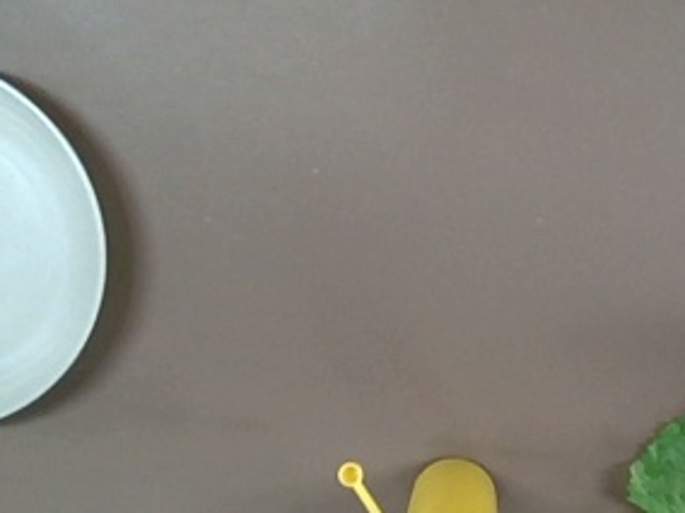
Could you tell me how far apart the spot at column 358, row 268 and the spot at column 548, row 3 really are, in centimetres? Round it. 17
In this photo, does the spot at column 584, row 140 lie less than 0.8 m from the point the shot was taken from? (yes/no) yes
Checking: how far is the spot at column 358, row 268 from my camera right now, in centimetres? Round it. 51
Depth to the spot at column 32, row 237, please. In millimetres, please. 529
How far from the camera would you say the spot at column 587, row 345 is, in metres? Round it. 0.50
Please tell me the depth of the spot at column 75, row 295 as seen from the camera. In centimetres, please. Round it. 52
